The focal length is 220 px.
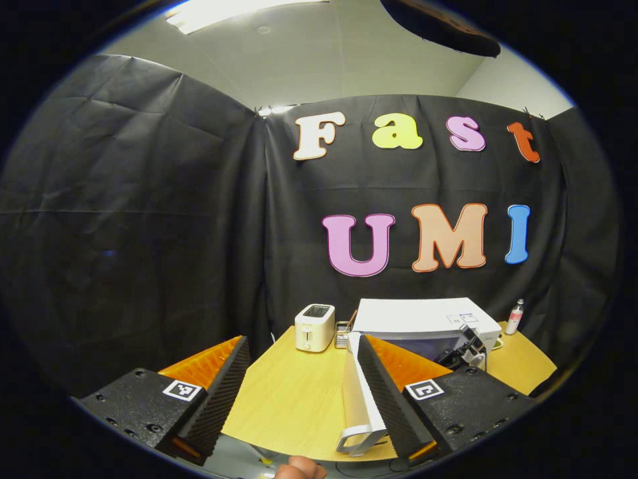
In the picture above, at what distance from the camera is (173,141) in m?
0.520

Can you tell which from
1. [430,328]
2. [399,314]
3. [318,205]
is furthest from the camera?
[318,205]

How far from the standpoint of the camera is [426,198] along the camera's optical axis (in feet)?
2.574

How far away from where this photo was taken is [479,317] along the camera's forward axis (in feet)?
1.377

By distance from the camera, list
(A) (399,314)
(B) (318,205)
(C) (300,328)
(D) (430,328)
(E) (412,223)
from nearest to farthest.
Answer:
(D) (430,328) < (A) (399,314) < (C) (300,328) < (E) (412,223) < (B) (318,205)

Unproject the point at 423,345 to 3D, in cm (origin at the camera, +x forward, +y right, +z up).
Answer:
(44.6, 27.9, -31.2)

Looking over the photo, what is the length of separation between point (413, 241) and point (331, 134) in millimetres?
700

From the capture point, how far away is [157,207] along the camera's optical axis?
19.12 inches

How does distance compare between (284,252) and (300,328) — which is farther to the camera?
(284,252)

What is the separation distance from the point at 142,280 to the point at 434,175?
1.118 meters

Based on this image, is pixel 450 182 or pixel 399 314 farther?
pixel 450 182

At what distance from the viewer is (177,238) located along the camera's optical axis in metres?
0.552

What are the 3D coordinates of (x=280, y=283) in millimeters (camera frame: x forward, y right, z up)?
(997, -184, -240)

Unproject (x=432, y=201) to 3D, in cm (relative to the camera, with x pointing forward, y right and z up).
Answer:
(77.5, 46.7, 17.8)

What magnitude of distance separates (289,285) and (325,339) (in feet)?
1.230

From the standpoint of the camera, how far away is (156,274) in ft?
1.530

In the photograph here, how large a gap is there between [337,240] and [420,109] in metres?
0.874

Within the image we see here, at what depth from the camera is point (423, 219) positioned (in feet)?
2.569

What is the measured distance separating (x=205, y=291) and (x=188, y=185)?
0.417 m

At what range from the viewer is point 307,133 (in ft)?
3.304

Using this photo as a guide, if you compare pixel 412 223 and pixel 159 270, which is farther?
pixel 412 223

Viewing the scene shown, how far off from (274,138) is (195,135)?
527 mm

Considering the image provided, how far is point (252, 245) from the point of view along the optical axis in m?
0.916
